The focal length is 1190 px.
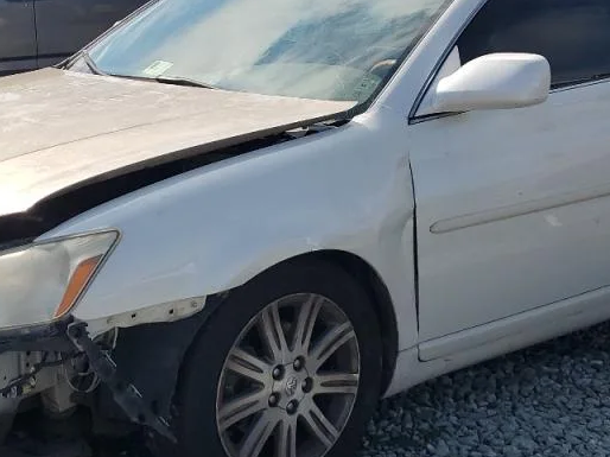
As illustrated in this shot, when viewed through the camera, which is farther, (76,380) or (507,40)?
(507,40)

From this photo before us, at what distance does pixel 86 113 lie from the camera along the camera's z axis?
3.92 metres

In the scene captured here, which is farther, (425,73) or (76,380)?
(425,73)

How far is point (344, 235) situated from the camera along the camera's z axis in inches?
138

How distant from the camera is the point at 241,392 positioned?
3.40m

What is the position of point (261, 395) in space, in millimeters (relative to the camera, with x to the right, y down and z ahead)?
(-124, 482, 3419)

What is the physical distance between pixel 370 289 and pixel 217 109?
2.51 ft

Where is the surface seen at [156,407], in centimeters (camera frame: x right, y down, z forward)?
(-40, 49, 323)

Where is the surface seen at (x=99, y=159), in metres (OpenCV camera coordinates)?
(-0.58, -0.19, 3.34)

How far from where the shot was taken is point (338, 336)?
356 centimetres

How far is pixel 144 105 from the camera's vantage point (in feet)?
13.0

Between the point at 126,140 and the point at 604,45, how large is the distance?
194 centimetres

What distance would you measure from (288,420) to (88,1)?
665 centimetres

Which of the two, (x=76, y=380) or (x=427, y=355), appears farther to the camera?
(x=427, y=355)

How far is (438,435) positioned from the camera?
13.4 ft

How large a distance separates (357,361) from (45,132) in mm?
1198

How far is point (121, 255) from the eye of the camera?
10.3ft

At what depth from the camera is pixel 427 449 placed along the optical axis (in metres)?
3.98

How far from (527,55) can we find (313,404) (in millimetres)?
1339

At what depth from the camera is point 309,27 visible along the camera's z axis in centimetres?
426

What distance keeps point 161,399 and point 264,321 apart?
37 cm
